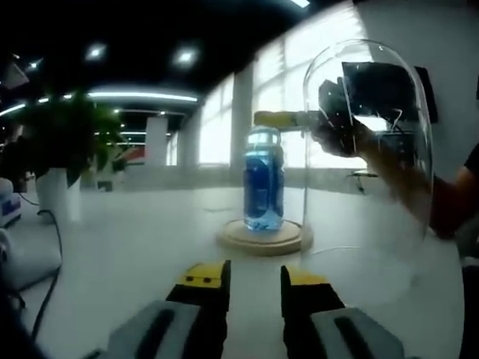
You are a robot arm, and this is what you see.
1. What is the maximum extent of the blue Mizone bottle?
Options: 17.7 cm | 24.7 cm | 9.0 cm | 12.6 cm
17.7 cm
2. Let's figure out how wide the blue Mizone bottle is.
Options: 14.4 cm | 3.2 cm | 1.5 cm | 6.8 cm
6.8 cm
